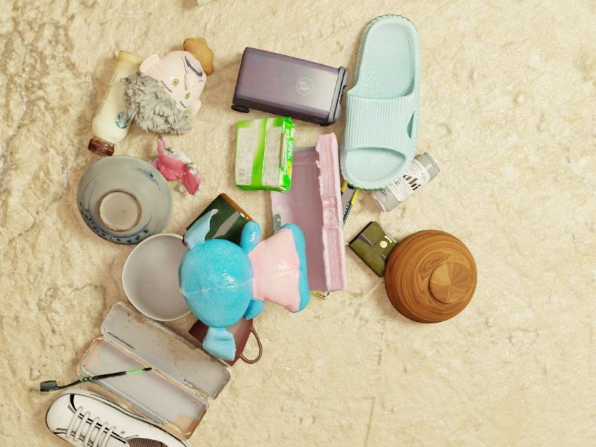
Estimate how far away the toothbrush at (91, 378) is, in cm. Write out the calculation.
Edges: (39, 385), (151, 370)
Actual size parallel to the image plane: about 17.6 cm
Apparent size = sqrt((151 - 39)^2 + (385 - 370)^2) = 113 px
Focal length: about 640 px
Distance = focal length * actual size / apparent size = 640 * 17.6 / 113 = 99.7 cm
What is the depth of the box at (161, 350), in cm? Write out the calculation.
Edges: (102, 322), (218, 395)
Actual size parallel to the image plane: about 21.7 cm
Apparent size = sqrt((218 - 102)^2 + (395 - 322)^2) = 137 px
Distance = focal length * actual size / apparent size = 640 * 21.7 / 137 = 101.4 cm
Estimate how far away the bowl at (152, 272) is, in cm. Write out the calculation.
Edges: (160, 233), (160, 321)
Actual size parallel to the image plane: about 13.7 cm
Apparent size = 321 - 233 = 88 px
Distance = focal length * actual size / apparent size = 640 * 13.7 / 88 = 99.6 cm
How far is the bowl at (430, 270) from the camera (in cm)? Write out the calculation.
Edges: (430, 229), (430, 323)
Actual size parallel to the image plane: about 14.1 cm
Apparent size = 323 - 229 = 94 px
Distance = focal length * actual size / apparent size = 640 * 14.1 / 94 = 96.0 cm
